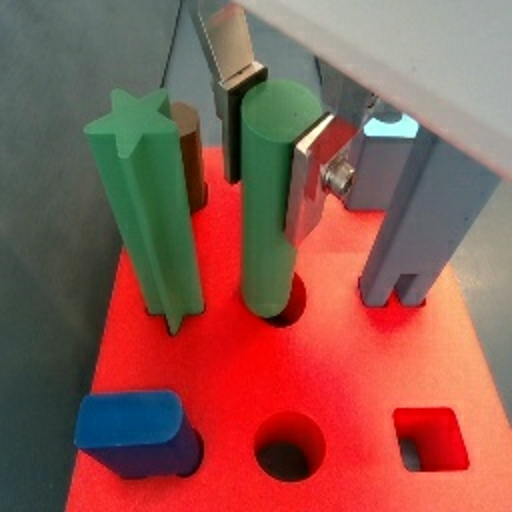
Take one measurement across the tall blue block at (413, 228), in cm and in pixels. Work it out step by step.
Real size ~ 4.3 cm
Opposite edges: (388, 212), (453, 253)
Size in the image = sqrt((453 - 388)**2 + (253 - 212)**2) = 77 px
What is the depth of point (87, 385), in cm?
21.5
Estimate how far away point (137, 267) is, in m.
0.165
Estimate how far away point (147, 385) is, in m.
0.175
